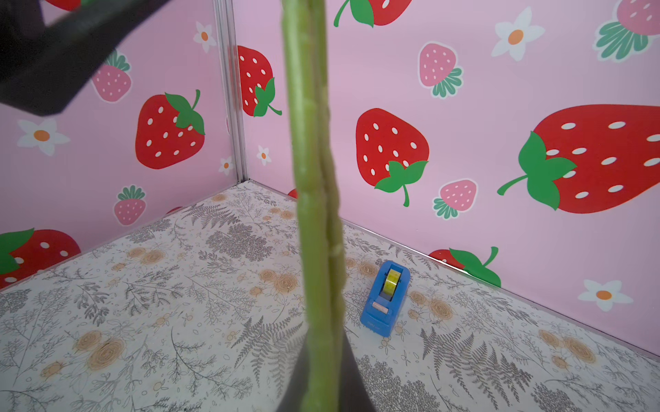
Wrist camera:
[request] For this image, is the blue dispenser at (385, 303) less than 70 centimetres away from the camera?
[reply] Yes
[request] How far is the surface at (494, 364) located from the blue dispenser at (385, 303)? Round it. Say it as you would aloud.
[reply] Eighteen centimetres
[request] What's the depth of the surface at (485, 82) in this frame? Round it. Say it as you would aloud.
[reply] Forty centimetres
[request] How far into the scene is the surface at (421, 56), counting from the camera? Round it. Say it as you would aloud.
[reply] Forty-three centimetres
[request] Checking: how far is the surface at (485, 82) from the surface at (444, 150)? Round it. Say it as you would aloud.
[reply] Twelve centimetres
